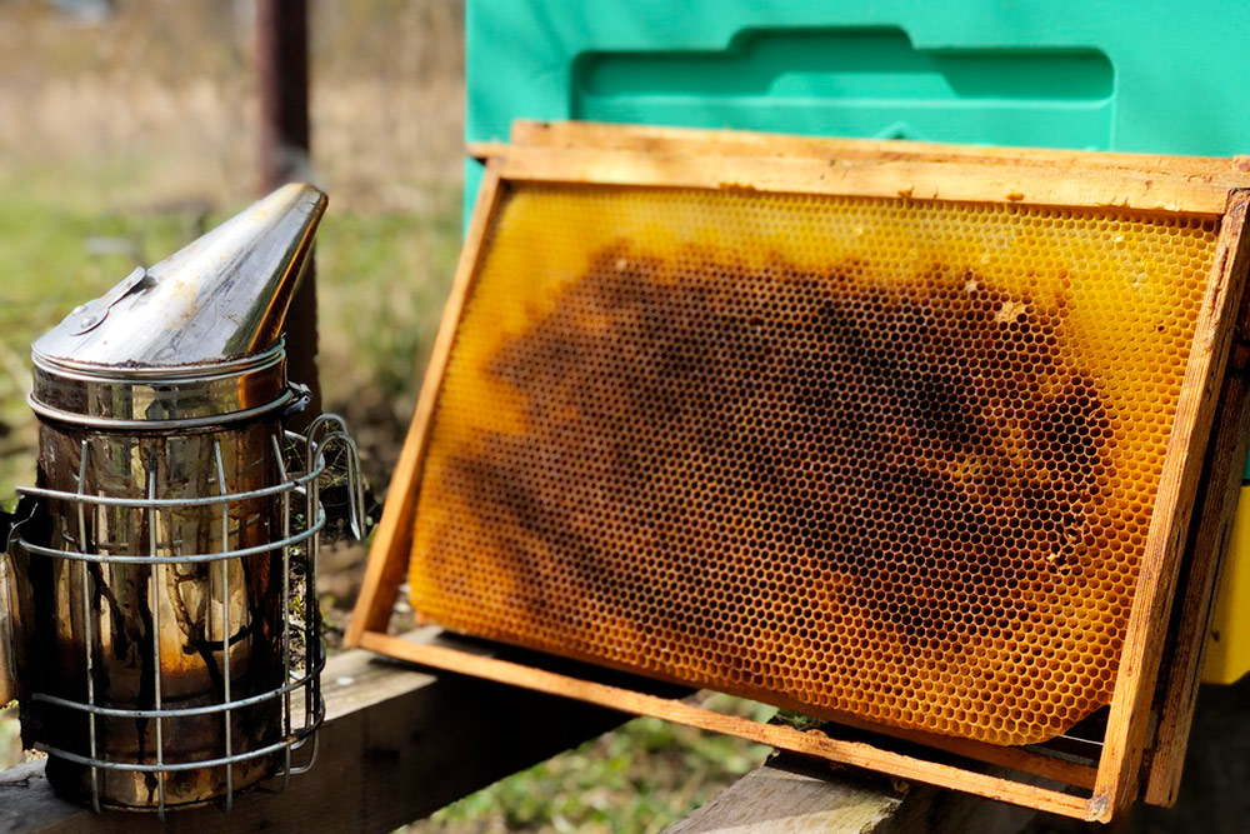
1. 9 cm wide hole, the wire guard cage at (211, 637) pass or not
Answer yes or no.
No.
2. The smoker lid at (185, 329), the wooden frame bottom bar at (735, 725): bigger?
wooden frame bottom bar
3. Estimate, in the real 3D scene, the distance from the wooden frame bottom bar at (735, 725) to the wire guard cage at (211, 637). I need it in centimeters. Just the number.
25.7
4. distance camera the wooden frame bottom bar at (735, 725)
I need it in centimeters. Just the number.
91.3
